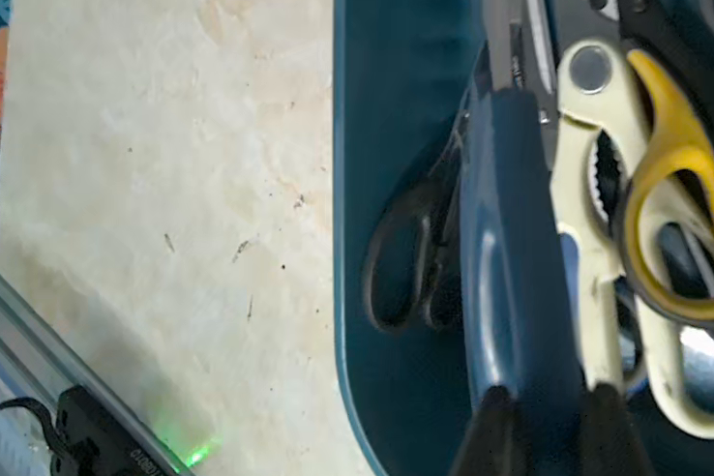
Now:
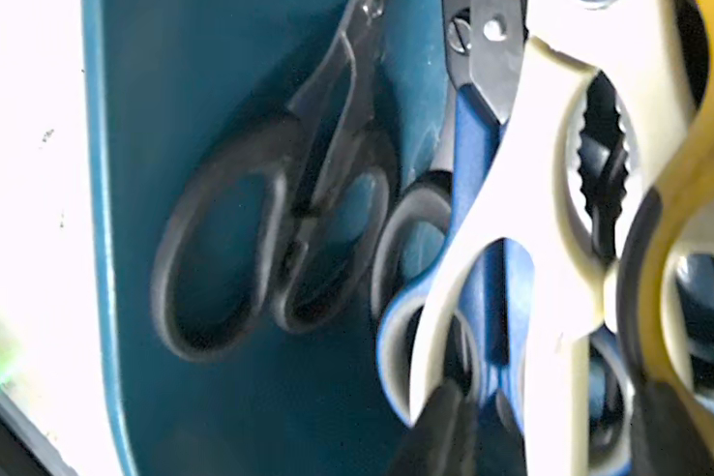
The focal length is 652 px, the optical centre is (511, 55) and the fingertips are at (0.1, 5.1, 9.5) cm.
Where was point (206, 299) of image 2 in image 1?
[389, 297]
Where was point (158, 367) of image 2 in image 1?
[367, 338]
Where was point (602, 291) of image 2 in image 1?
[614, 253]
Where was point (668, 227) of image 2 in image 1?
[636, 199]
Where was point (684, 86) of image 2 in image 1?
[645, 128]
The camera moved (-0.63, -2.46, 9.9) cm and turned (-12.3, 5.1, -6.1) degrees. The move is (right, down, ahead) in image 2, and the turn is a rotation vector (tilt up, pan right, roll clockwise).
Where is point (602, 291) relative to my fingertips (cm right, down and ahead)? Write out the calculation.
In image 1: (614, 253)
Lens distortion: small
Without the rotation = (614, 253) rotated by (12.3, -5.1, 6.1) degrees = (539, 113)
Disparity in y = 113 − 291 = -178 px
Pixels from centre = 113 − 55 = 58 px
Depth = (focal length × move down − pixels from centre × move ahead) / disparity = (652 × (-2.46) − 58 × 9.9) / (-178) = (-1603.92 − 574.2) / (-178) = -2178.12 / (-178) = 12.2 cm
Right of the camera ≈ 1.7 cm
Down from the camera ≈ 4.1 cm
Offset = (right, down, depth) − fingertips = (1.7, 4.1, 12.2) − (0.1, 5.1, 9.5) = (1.6, -1.0, 2.7) cm
Would closing now pinch that exact spot? no
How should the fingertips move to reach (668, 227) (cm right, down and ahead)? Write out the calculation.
In image 1: (636, 199)
Lens distortion: small
Without the rotation = (636, 199) rotated by (12.3, -5.1, 6.1) degrees = (566, 65)
Disparity in y = 65 − 227 = -162 px
Pixels from centre = 65 − 55 = 10 px
Depth = (focal length × move down − pixels from centre × move ahead) / disparity = (652 × (-2.46) − 10 × 9.9) / (-162) = (-1603.92 − 99) / (-162) = -1702.92 / (-162) = 10.5 cm
Right of the camera ≈ 2.5 cm
Down from the camera ≈ 2.6 cm
Offset = (right, down, depth) − fingertips = (2.5, 2.6, 10.5) − (0.1, 5.1, 9.5) = (2.4, -2.5, 1.0) cm
Would closing now pinch that exact spot? no
